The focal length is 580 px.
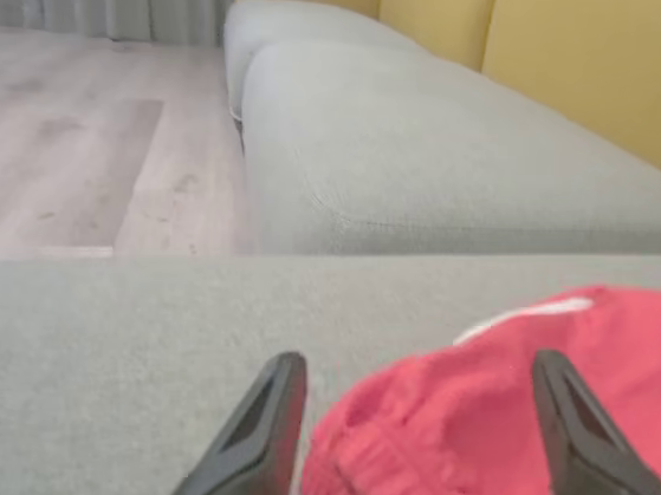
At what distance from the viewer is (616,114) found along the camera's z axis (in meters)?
0.980

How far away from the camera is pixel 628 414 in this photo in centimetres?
17.6

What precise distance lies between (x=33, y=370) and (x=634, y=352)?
239mm

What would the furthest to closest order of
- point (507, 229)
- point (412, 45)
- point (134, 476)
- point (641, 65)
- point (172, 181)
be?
point (412, 45) → point (172, 181) → point (641, 65) → point (507, 229) → point (134, 476)

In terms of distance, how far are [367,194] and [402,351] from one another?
335 millimetres

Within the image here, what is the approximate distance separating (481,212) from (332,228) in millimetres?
152

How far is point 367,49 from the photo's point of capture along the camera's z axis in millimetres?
1327

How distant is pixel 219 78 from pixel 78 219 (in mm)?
1555

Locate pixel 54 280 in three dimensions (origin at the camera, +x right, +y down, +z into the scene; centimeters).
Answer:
(-14.6, 1.9, 33.0)

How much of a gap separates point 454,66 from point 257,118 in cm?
55.1

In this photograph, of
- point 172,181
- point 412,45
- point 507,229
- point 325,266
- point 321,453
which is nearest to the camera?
point 321,453

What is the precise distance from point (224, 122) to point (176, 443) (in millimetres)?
1943

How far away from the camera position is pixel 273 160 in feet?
2.600

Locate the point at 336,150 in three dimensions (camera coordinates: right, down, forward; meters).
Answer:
(0.009, -0.110, 0.691)

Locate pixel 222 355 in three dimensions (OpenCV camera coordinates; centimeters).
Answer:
(-4.7, 4.8, 26.2)

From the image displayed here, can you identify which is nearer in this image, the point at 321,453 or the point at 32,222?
the point at 321,453

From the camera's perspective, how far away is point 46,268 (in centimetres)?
34.6

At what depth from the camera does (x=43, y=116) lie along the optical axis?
192.1 cm

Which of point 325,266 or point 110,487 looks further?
point 325,266

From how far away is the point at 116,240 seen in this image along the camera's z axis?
1.204 metres

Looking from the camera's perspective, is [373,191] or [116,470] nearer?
[116,470]

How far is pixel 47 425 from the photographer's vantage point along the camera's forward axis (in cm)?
21.8

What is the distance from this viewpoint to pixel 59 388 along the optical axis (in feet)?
0.785
